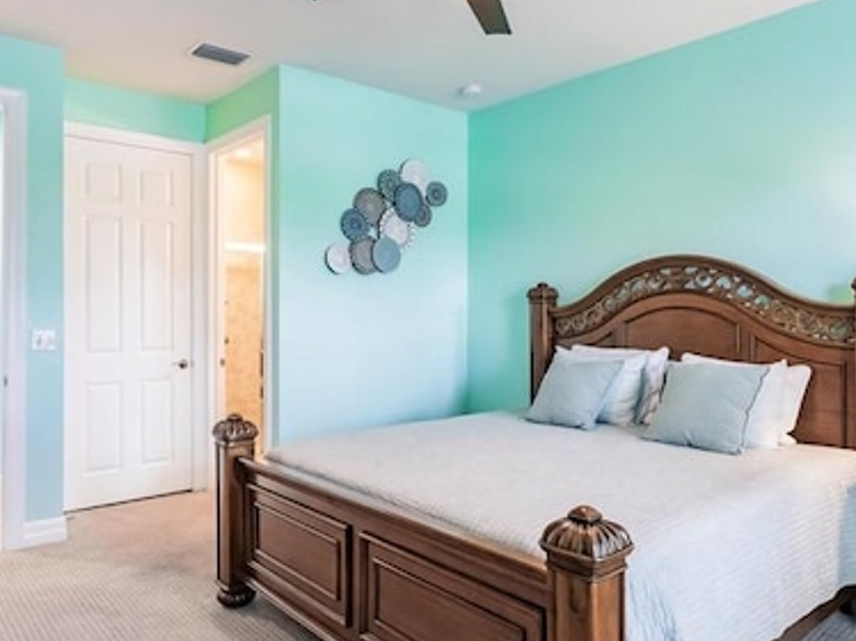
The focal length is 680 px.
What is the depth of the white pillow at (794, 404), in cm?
310.5
